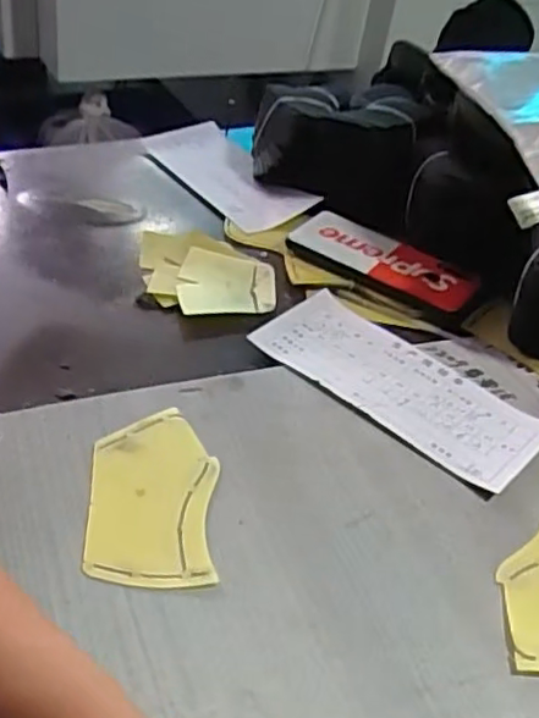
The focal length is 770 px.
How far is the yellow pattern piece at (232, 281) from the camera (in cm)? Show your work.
Opposite edges: (175, 286), (275, 286)
Physical size ≈ 8.2 cm
Apparent size = 275 - 175 = 100 px
Distance from the camera = focal length × physical size / apparent size = 770 × 8.2 / 100 = 63.1 cm
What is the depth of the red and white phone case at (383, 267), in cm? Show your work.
Opposite edges: (301, 224), (471, 300)
Physical size ≈ 16.3 cm
Apparent size = √((471 - 301)² + (300 - 224)²) = 186 px
Distance from the camera = focal length × physical size / apparent size = 770 × 16.3 / 186 = 67.5 cm
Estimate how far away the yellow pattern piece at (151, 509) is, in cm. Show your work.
Opposite edges: (170, 407), (170, 589)
Physical size ≈ 10.8 cm
Apparent size = 589 - 407 = 182 px
Distance from the camera = focal length × physical size / apparent size = 770 × 10.8 / 182 = 45.7 cm
